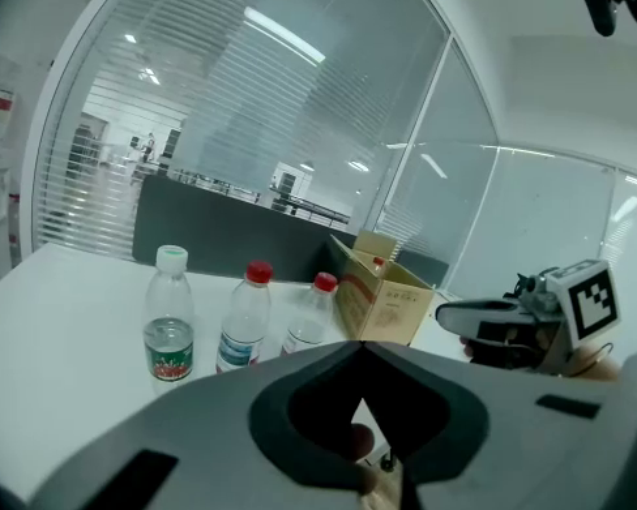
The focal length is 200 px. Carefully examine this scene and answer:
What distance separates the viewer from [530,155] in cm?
103.8

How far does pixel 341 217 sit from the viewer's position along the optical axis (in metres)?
0.837

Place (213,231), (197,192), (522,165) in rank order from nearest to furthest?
(197,192) < (213,231) < (522,165)

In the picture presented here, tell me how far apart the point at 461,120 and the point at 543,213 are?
110.7cm

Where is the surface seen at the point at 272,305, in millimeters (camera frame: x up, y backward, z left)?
(-151, -588, 140)

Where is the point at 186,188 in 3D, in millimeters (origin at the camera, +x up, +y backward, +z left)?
(170, -484, 362)

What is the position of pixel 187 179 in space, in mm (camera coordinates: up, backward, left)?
(215, -532, 399)

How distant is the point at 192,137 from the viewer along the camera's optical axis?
489 mm

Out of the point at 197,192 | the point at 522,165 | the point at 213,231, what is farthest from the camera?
the point at 522,165

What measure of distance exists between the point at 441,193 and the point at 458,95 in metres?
0.684

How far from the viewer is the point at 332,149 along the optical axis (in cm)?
69.0

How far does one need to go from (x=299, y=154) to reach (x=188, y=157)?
35.5 centimetres

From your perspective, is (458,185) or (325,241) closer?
(325,241)

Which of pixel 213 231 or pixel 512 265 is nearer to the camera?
pixel 213 231

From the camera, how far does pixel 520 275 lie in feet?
2.876

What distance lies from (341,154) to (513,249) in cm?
167.4

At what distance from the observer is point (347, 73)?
1.860 feet

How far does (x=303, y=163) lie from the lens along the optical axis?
673 millimetres

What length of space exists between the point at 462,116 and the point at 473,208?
2.809 ft

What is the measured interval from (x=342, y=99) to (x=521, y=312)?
818 millimetres

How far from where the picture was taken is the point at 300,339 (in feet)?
0.983

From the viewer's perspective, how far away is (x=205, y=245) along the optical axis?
22.43 inches

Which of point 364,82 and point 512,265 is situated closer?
point 364,82
